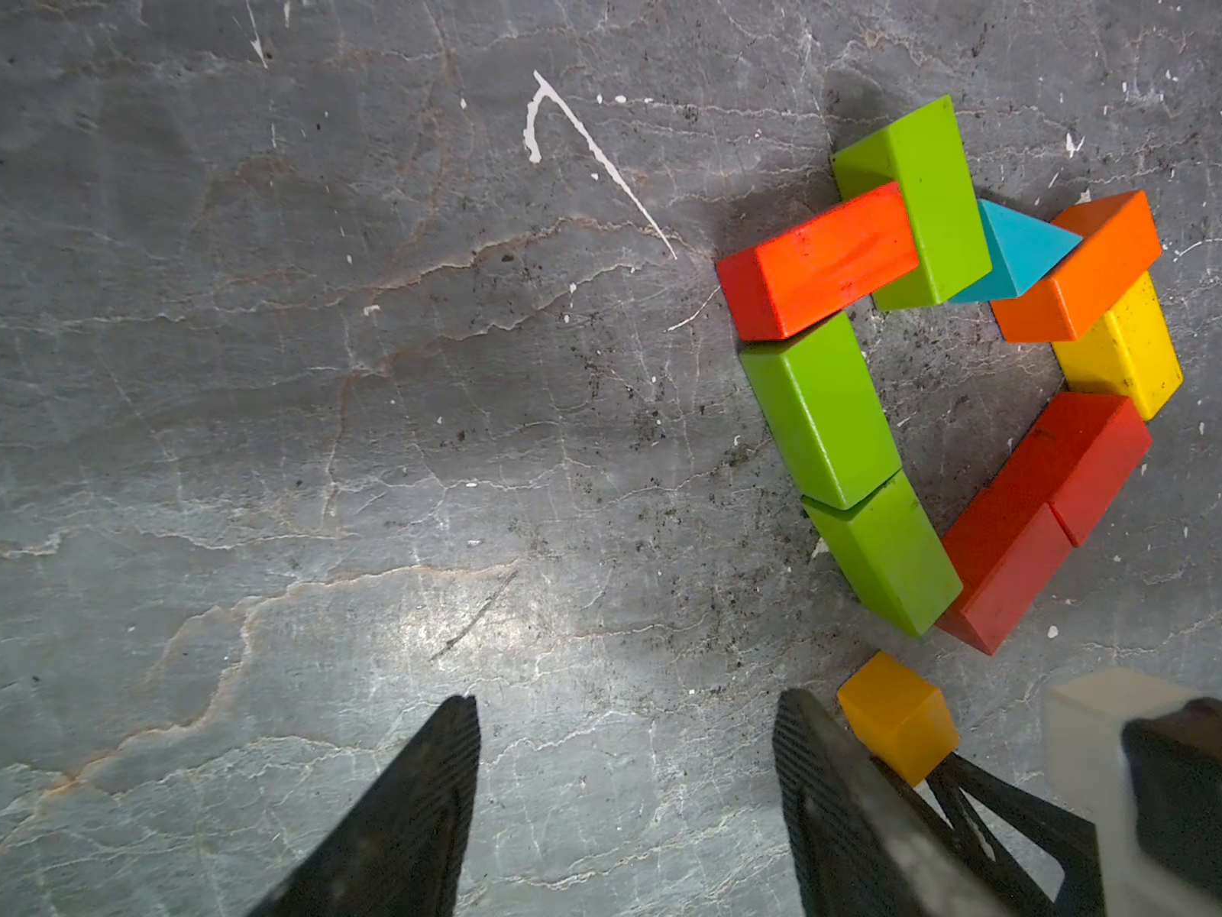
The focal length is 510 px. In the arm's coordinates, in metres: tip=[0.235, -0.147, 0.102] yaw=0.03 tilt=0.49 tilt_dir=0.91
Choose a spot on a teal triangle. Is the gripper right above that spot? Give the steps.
Teal triangle: pixel (1023, 247)
Where the gripper would land: (543, 568)
Error right in the image: about 0.175 m
Error up in the image: about 0.108 m
Image right, in the arm's axes = (cos(yaw), sin(yaw)) = (cos(0.03), sin(0.03)) = (1.000, 0.030)
Image up, in the arm's axes = (-sin(yaw), cos(yaw)) = (-0.030, 1.000)
Move = error right * image right + error up * image up = 0.175 * (1.000, 0.030) + 0.108 * (-0.030, 1.000) = (0.172, 0.113) m
Goal = tip + move = (0.235, -0.147) + (0.172, 0.113) = (0.407, -0.034) m
Distance to move = sqrt(0.172^2 + 0.113^2) = 0.206 m
Lined up (within 0.02 m)? 0.206 >= 0.02, so no
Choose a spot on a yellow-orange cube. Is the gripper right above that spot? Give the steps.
Yellow-orange cube: pixel (898, 715)
Where the gripper would land: (543, 568)
Error right in the image: about 0.137 m
Error up in the image: about -0.064 m
Image right, in the arm's axes = (cos(yaw), sin(yaw)) = (cos(0.03), sin(0.03)) = (1.000, 0.030)
Image up, in the arm's axes = (-sin(yaw), cos(yaw)) = (-0.030, 1.000)
Move = error right * image right + error up * image up = 0.137 * (1.000, 0.030) + (-0.064) * (-0.030, 1.000) = (0.139, -0.060) m
Goal = tip + move = (0.235, -0.147) + (0.139, -0.060) = (0.374, -0.207) m
Distance to move = sqrt(0.139^2 + (-0.060)^2) = 0.151 m
Lined up (within 0.02 m)? 0.151 >= 0.02, so no
